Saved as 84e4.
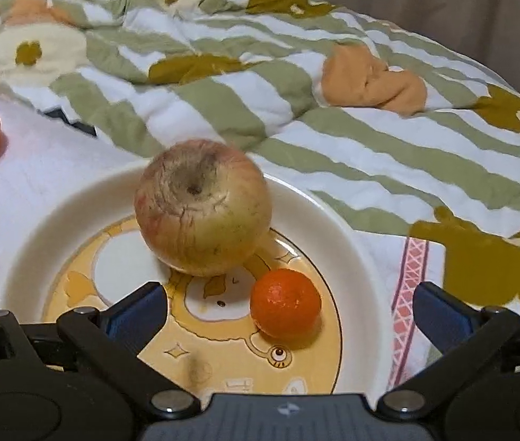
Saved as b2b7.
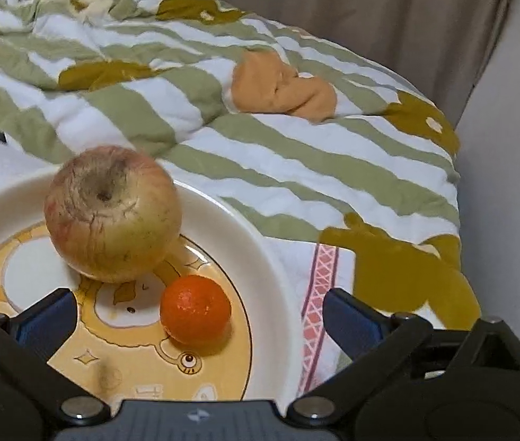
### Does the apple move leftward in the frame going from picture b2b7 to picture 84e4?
no

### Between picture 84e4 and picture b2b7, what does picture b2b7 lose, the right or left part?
left

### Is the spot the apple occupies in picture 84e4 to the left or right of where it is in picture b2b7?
right

